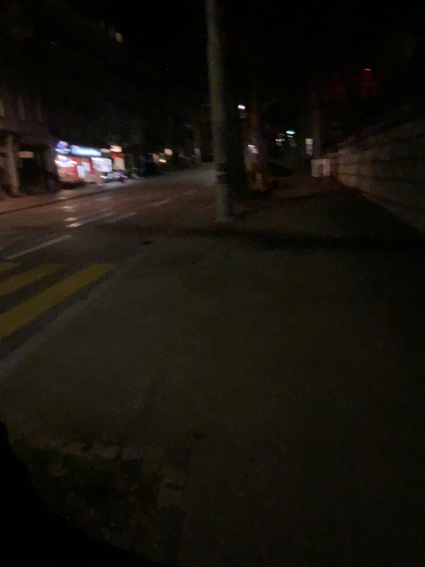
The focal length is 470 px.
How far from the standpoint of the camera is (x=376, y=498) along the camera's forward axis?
81.0 inches

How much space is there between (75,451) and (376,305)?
3302mm

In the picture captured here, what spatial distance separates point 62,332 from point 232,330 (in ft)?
6.02

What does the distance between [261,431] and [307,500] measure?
63 centimetres

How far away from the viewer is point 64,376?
12.6 ft

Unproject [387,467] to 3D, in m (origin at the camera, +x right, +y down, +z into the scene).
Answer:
(0.84, 0.91, 2.26)

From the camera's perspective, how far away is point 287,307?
195 inches

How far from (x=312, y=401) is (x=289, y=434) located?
0.40m

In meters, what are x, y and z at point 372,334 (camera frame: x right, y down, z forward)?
(1.35, 0.48, 4.00)

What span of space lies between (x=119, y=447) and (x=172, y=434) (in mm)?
308

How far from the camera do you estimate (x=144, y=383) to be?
3.47 m

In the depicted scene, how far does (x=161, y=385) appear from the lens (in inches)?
134

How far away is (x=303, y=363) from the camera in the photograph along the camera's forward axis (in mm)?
3557

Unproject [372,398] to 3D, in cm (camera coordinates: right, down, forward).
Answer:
(98, 74, 291)

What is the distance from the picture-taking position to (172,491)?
2236 millimetres

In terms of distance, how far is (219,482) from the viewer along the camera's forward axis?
7.42 ft

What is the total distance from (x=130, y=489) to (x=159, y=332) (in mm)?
2348

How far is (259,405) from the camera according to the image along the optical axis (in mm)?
2988
